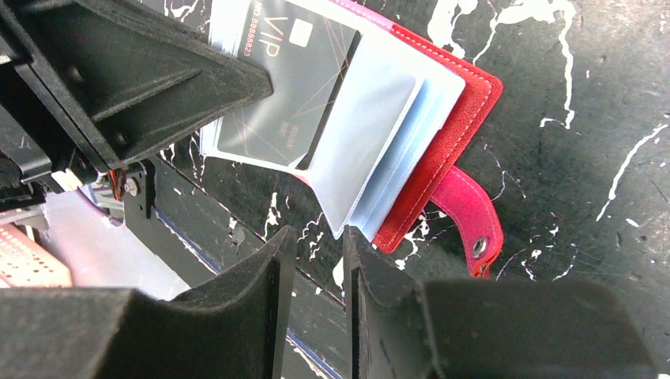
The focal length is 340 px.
Q1. Estimate how far from the lens the point at (x=71, y=97) is. Answer in inches. Return JSON.
A1. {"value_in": 4.9}

Q2. Could you estimate how far the point at (x=73, y=213) is from the camera? Answer in inches. Return JSON.
A2. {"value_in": 20.3}

Q3. How far back from the point at (x=277, y=303) is the point at (x=121, y=95) along the optical axis? Answer in inches. Return JSON.
A3. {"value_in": 1.7}

